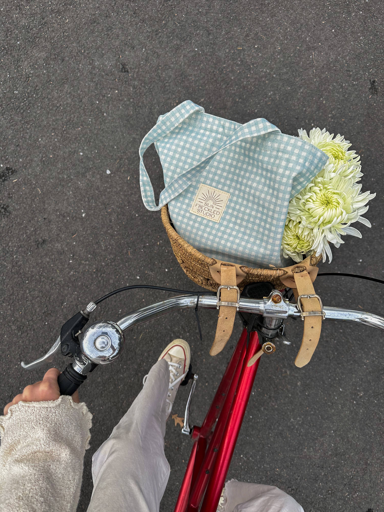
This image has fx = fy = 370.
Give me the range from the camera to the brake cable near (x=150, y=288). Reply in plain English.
Estimated at 73.3 cm.
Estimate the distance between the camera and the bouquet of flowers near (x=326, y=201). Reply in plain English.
Looks like 69.5 cm.
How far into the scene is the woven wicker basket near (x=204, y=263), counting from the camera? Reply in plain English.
The camera is 77.2 cm from the woven wicker basket near (x=204, y=263).
